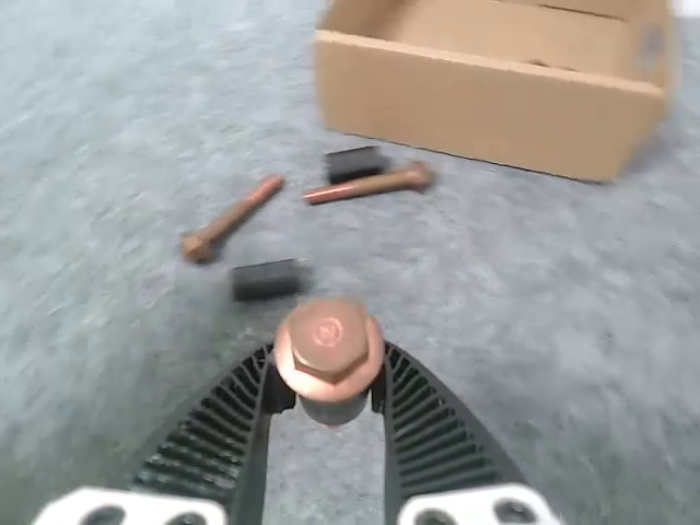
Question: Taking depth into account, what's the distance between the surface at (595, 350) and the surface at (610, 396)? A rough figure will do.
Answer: 2 cm

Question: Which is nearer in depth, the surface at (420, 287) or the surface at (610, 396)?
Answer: the surface at (610, 396)

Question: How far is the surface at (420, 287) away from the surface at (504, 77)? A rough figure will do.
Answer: 12 cm

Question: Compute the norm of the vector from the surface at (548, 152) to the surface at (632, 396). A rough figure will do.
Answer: 14 cm

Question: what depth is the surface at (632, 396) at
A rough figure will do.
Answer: 23 cm

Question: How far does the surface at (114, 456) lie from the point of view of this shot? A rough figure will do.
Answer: 22 cm

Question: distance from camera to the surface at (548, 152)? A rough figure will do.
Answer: 29 cm

